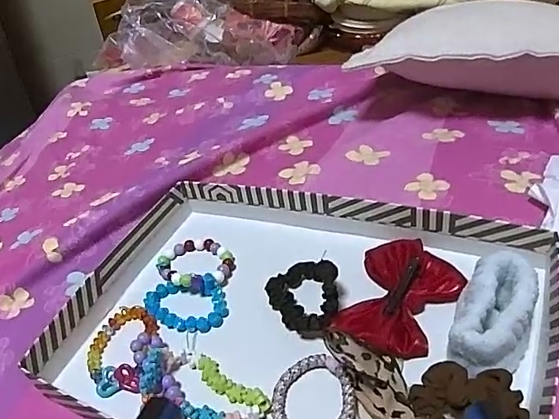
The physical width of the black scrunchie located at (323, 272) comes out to 5.0 cm.
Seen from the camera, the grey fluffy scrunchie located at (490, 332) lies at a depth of 25.6 cm.
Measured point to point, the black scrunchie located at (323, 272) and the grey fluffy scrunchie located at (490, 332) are 14.4 cm apart.
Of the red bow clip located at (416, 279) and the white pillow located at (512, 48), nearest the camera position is the red bow clip.
